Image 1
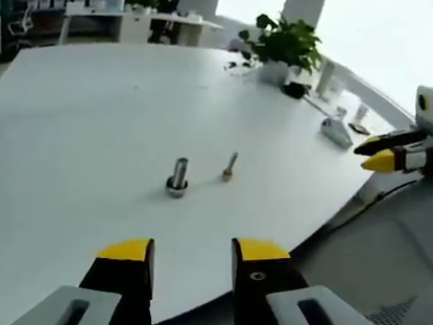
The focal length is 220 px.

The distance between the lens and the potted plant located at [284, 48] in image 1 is 91 centimetres.
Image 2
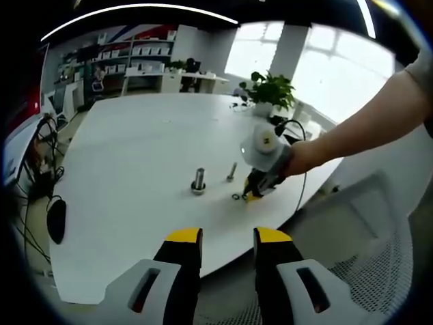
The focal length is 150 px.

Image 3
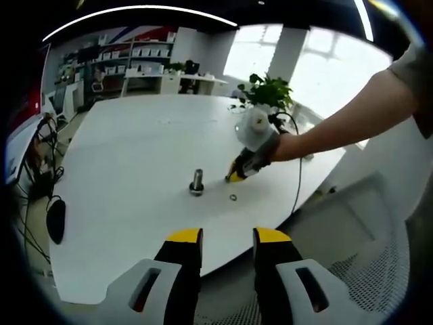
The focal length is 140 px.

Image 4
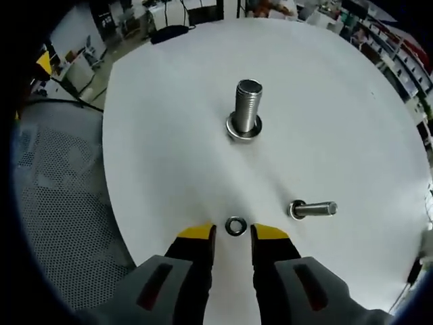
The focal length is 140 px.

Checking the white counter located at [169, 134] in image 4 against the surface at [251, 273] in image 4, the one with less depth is the surface at [251, 273] in image 4.
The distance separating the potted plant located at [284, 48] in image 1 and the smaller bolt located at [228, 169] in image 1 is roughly 79 centimetres.
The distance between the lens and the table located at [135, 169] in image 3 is 34 centimetres.
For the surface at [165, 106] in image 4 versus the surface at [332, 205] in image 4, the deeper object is the surface at [165, 106] in image 4.
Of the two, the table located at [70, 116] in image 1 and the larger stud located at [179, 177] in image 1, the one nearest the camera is the larger stud.
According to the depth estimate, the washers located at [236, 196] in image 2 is 36 centimetres from the camera.
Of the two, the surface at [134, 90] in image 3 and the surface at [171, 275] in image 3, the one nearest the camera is the surface at [171, 275] in image 3.
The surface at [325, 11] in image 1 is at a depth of 244 centimetres.
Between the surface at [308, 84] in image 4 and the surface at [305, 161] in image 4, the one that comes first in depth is the surface at [305, 161] in image 4.
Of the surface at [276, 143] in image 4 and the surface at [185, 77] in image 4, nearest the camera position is the surface at [276, 143] in image 4.
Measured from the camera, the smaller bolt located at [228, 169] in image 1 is 41 centimetres away.
